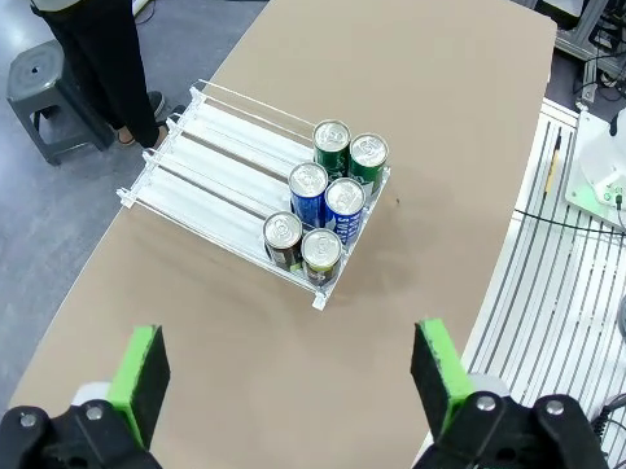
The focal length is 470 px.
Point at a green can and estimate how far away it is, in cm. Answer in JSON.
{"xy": [331, 136], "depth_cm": 63.0}
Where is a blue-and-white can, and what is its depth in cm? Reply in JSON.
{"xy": [345, 194], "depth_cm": 59.3}
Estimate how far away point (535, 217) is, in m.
0.85
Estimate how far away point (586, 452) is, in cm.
7.3
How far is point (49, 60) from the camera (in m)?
1.58
